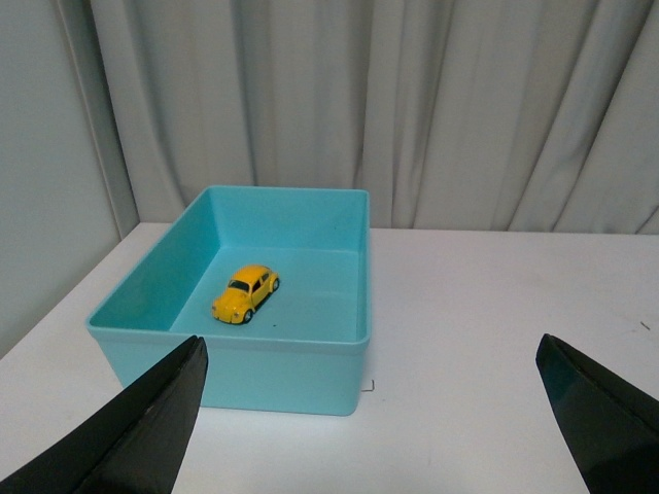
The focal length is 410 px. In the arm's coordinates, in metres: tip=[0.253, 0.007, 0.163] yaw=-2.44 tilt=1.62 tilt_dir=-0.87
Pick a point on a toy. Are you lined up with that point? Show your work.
Toy: at (245, 293)
Where the gripper would land if lowered vertically: below the image
Offset right in the image ≈ -0.100 m
Offset up in the image ≈ 0.320 m
Image right, in the arm's axes = (cos(yaw), sin(yaw)) = (cos(-2.44), sin(-2.44)) = (-0.764, -0.645)
Image up, in the arm's axes = (-sin(yaw), cos(yaw)) = (0.645, -0.764)
Move = offset right * image right + offset up * image up = -0.100 * (-0.764, -0.645) + 0.320 * (0.645, -0.764) = (0.283, -0.180) m
Target = tip + move = (0.253, 0.007) + (0.283, -0.180) = (0.536, -0.173) m
Distance to move = sqrt(0.283^2 + (-0.180)^2) = 0.335 m
Lined up (within 0.02 m)? 0.335 >= 0.02, so no
